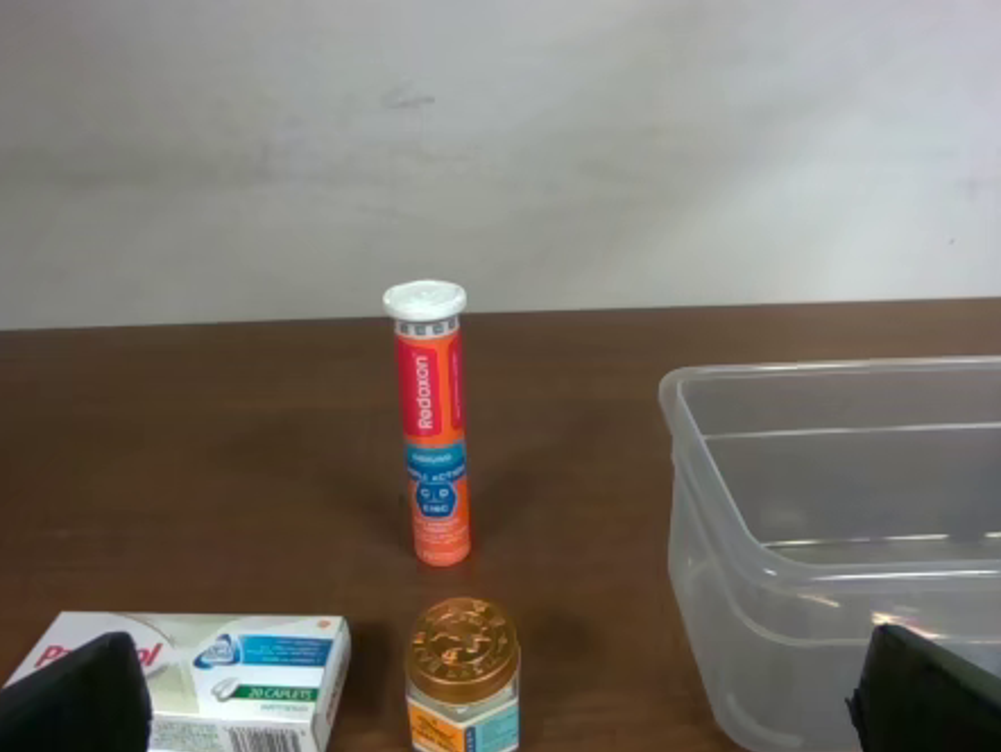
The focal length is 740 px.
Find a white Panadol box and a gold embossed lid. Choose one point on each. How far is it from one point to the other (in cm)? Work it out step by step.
White Panadol box: pixel (243, 671), depth ≈ 26.6 cm
Gold embossed lid: pixel (465, 635), depth ≈ 25.2 cm
Gap across the image ≈ 8.4 cm
Depth gap = 26.6 − 25.2 = 1.4 cm
Distance = √(gap across the image² + depth gap²) = √(8.4² + 1.4²) = 8.5 cm
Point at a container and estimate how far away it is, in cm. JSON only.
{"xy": [424, 304], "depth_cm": 28.9}
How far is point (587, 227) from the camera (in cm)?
59.6
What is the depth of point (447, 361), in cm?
30.0
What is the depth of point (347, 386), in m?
0.516
